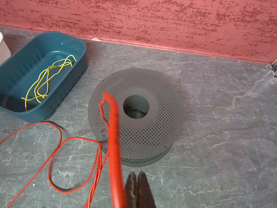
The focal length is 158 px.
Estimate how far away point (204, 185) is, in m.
0.312
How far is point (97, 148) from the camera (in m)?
0.344
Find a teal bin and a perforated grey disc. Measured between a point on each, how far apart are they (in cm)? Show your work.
Teal bin: pixel (14, 78), depth ≈ 41.8 cm
Perforated grey disc: pixel (155, 126), depth ≈ 30.7 cm
Difference in the image plane ≈ 37.2 cm
Depth difference = 41.8 − 30.7 = 11.1 cm
Straight-line distance = √(difference in the image plane² + depth difference²) = √(37.2² + 11.1²) = 38.8 cm
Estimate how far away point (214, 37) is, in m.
0.493
